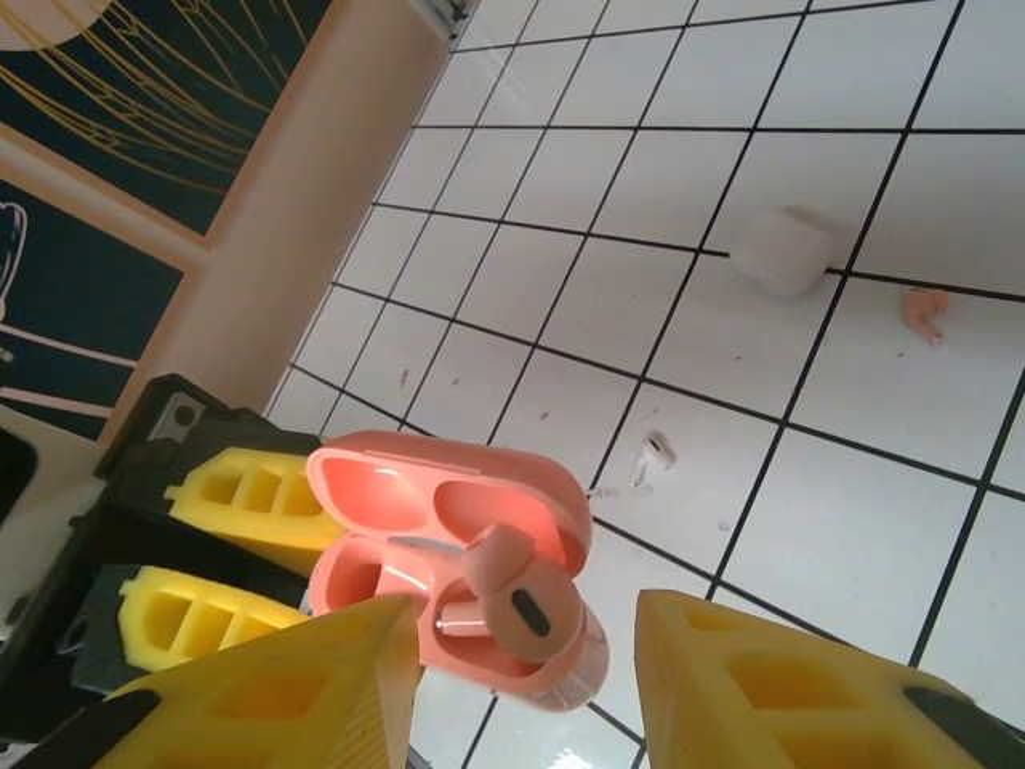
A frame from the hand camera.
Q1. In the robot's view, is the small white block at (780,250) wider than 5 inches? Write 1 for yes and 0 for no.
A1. 0

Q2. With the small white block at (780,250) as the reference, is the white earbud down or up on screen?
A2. down

